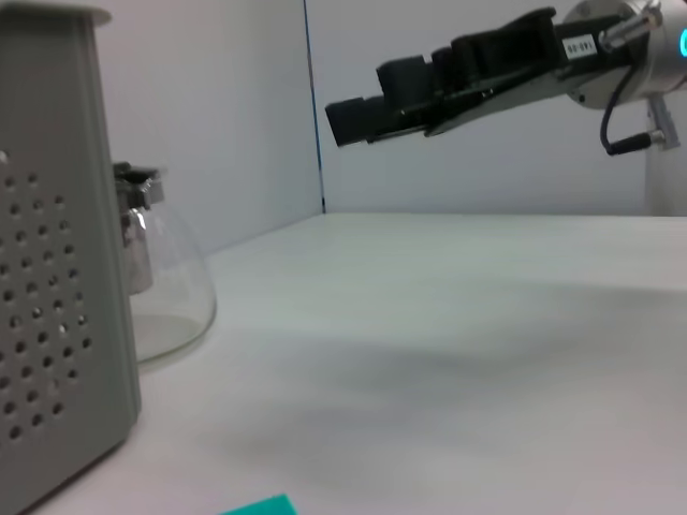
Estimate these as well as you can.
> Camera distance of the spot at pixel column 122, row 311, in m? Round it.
0.30m.
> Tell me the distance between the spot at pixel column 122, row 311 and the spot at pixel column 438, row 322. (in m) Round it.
0.22m.
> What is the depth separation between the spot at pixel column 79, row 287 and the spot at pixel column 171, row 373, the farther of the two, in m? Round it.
0.13m.
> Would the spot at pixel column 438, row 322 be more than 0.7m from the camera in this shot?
Nope.
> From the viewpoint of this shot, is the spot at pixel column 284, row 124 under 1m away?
Yep.
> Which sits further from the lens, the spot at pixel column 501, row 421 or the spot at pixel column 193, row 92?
The spot at pixel column 193, row 92.
